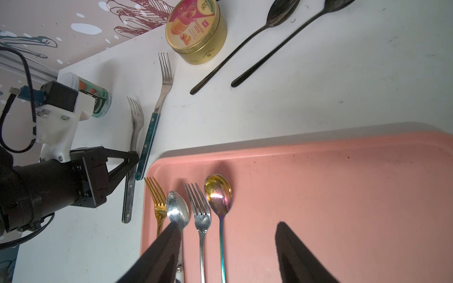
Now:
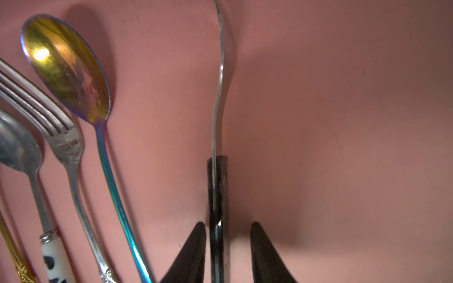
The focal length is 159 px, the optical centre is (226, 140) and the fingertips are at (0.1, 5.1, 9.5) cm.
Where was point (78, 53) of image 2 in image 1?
[225, 189]
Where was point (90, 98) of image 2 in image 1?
[222, 205]
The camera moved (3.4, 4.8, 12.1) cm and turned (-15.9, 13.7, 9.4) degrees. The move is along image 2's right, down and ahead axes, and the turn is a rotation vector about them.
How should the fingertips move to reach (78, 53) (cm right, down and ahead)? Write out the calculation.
In image 1: (225, 189)
Lens distortion: small
With the camera's turn undone = (225, 189) rotated by (15.9, -13.7, -9.4) degrees = (191, 147)
Disparity in x = 191 − 78 = 113 px
Pixels from centre = 191 − 226 = -35 px
Depth = (focal length × move right − pixels from centre × move ahead) ÷ disparity = (159 × 3.4 − (-35) × 12.1) ÷ 113 = (540.6 − (-423.5)) ÷ 113 = 964.1 ÷ 113 = 8.5 cm
Right of the camera ≈ -8.0 cm
Down from the camera ≈ -4.3 cm
From the fingertips = (right, down, depth) − fingertips = (-8.0, -4.3, 8.5) − (0.1, 5.1, 9.5) = (-8.1, -9.4, -1.0) cm
Between the fingers? no
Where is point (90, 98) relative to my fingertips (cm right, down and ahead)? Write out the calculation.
In image 1: (222, 205)
Lens distortion: small
With the camera's turn undone = (222, 205) rotated by (15.9, -13.7, -9.4) degrees = (191, 162)
Disparity in x = 191 − 90 = 101 px
Pixels from centre = 191 − 226 = -35 px
Depth = (focal length × move right − pixels from centre × move ahead) ÷ disparity = (159 × 3.4 − (-35) × 12.1) ÷ 101 = (540.6 − (-423.5)) ÷ 101 = 964.1 ÷ 101 = 9.5 cm
Right of the camera ≈ -8.2 cm
Down from the camera ≈ -2.3 cm
From the fingertips = (right, down, depth) − fingertips = (-8.2, -2.3, 9.5) − (0.1, 5.1, 9.5) = (-8.3, -7.4, 0.0) cm
Between the fingers? no
